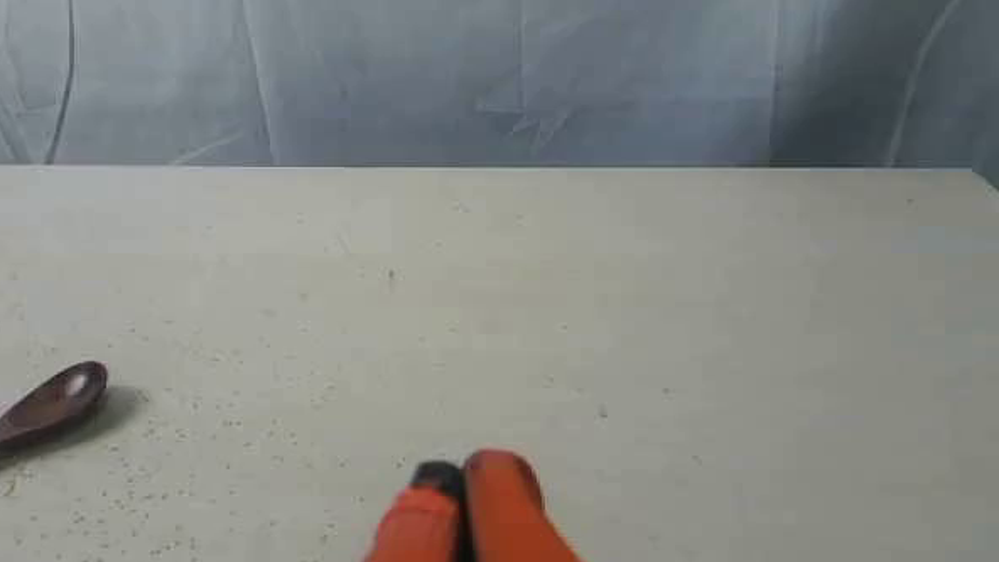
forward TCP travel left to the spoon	0.27m
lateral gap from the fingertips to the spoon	left by 0.19m
